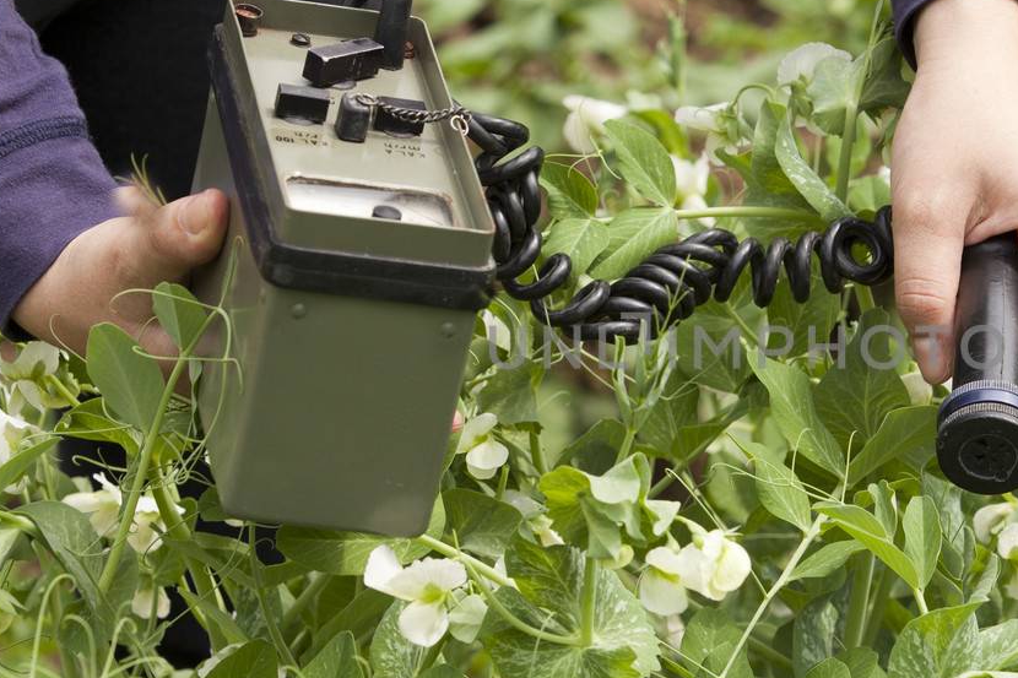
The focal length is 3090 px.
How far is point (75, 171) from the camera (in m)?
1.158
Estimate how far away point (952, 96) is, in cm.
121.8
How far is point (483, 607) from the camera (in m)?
1.128
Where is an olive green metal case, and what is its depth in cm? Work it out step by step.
Position in the image: (334, 280)
Endpoints: (321, 5), (345, 527)
Size in the image = √((345 - 321)² + (527 - 5)²) = 523 px
Physical size ≈ 17.8 cm
Distance from the camera = focal length × physical size / size in the image = 3090 × 17.8 / 523 = 105.2 cm
